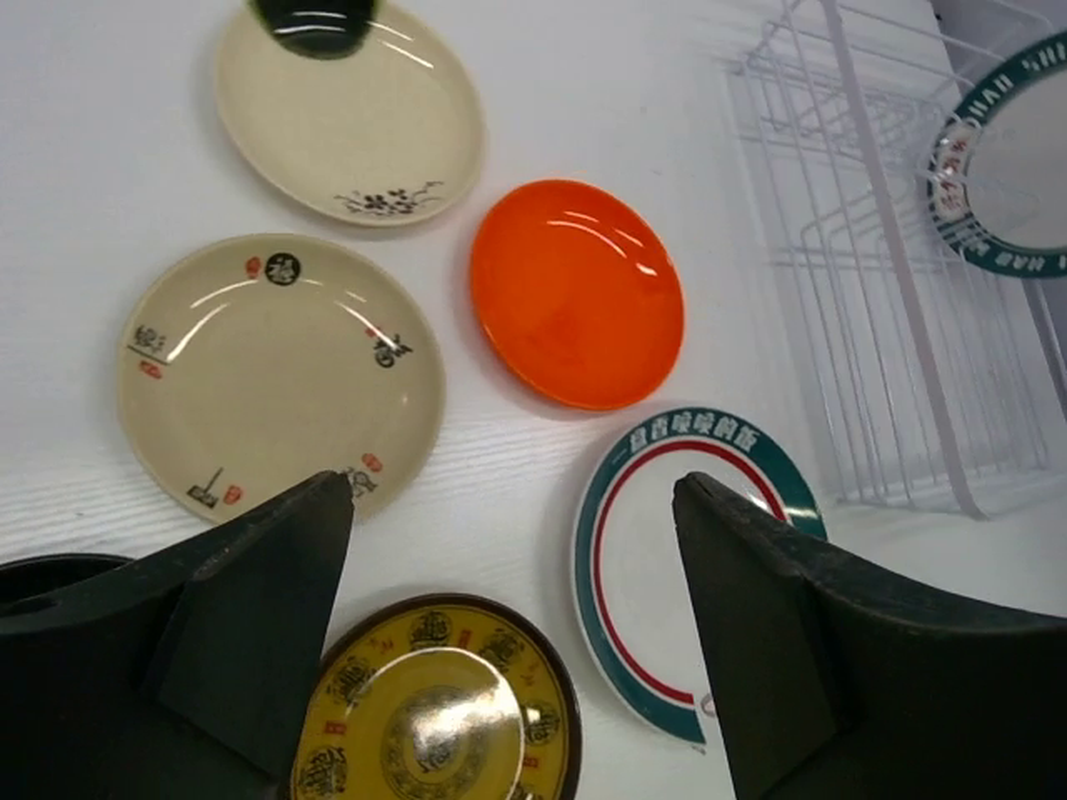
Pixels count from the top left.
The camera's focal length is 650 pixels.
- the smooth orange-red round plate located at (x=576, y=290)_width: 150 mm
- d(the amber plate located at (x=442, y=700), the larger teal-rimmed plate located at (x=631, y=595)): 124 mm
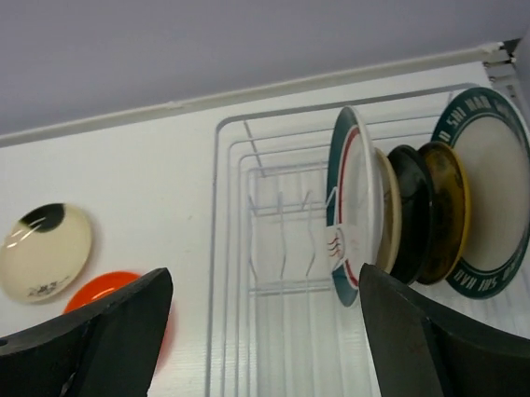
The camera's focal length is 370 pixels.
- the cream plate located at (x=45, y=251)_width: 154 mm
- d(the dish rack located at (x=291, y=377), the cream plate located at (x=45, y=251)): 403 mm
